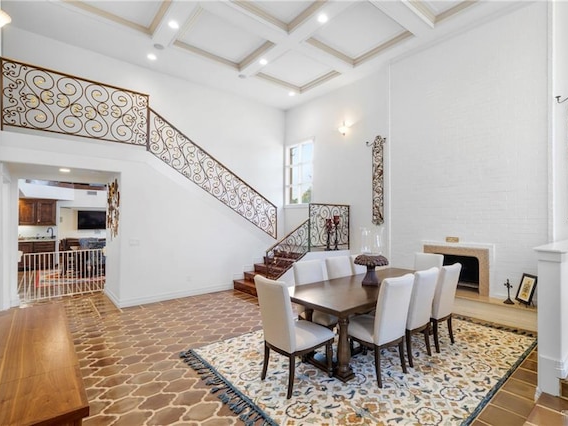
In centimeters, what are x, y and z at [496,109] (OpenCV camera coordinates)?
(342, -166, 455)

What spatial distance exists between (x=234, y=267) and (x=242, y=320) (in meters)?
2.35

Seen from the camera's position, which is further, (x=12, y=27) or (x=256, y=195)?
(x=256, y=195)

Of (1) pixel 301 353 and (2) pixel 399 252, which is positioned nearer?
(1) pixel 301 353

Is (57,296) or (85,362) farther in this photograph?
(57,296)

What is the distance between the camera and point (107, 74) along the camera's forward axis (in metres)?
6.34

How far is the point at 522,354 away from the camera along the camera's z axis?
10.5 feet

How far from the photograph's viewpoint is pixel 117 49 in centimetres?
606

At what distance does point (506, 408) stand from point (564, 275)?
1192 mm

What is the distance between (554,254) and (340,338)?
6.36ft

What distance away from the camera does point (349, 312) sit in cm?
260

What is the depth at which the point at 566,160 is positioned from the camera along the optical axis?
12.9 feet

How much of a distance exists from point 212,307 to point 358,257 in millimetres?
3083

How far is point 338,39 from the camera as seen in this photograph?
219 inches

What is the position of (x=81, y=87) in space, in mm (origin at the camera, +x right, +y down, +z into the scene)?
(-3842, -2392, 5800)

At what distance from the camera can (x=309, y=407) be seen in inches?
96.5

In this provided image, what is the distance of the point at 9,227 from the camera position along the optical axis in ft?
18.4

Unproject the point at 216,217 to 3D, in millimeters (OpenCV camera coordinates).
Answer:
(-1501, 101, 6689)

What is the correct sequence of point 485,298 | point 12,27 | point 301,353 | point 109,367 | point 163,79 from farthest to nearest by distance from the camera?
point 163,79 > point 12,27 > point 485,298 > point 109,367 > point 301,353

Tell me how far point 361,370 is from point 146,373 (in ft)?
7.34

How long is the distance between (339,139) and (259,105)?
2.70 meters

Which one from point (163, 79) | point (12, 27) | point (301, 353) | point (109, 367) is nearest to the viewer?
point (301, 353)

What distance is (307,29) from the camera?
504 cm
